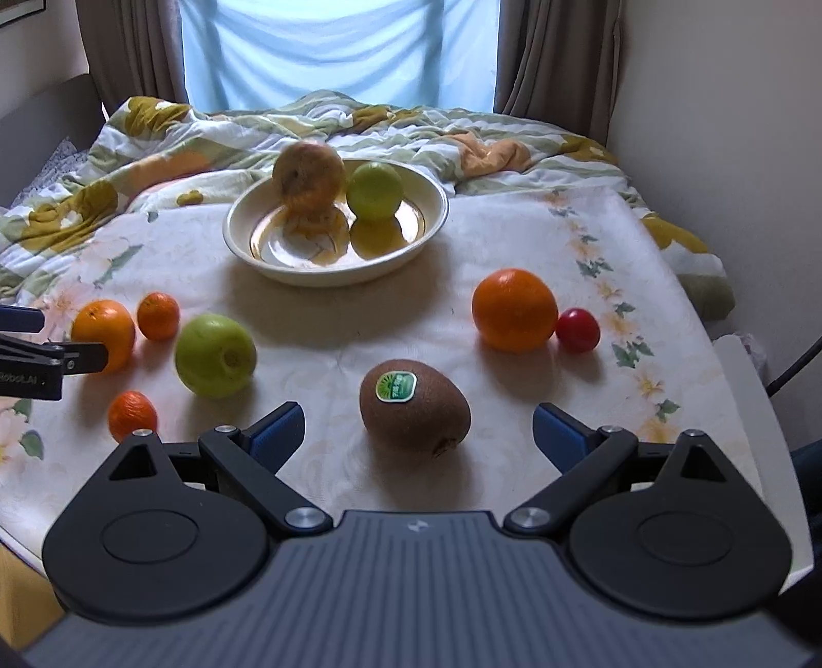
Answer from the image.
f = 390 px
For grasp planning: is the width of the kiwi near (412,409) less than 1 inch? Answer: No
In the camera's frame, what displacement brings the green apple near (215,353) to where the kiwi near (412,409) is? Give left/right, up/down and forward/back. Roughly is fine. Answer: Right 4 inches, down 1 inch and back 1 inch
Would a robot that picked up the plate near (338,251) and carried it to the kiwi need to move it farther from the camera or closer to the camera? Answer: Closer
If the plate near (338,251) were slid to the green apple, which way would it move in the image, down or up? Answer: Down
